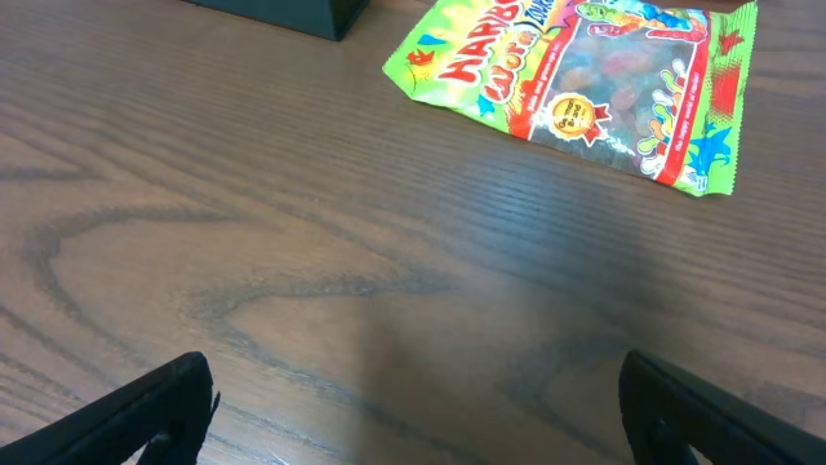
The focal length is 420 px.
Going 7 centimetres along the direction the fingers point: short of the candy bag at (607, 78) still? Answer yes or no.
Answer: Yes.
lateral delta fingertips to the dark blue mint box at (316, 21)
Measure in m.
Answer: Around 0.059 metres to the left.
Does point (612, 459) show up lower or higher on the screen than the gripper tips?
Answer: Point (612, 459) is lower in the image.
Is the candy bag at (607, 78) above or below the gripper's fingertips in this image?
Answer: In the image, the candy bag at (607, 78) is above the gripper's fingertips.
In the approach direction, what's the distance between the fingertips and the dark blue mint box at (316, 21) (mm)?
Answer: Estimated 216 millimetres.
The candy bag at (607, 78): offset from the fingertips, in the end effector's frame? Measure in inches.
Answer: Shift 4.1 inches to the right, 2.1 inches up and 6.5 inches forward.
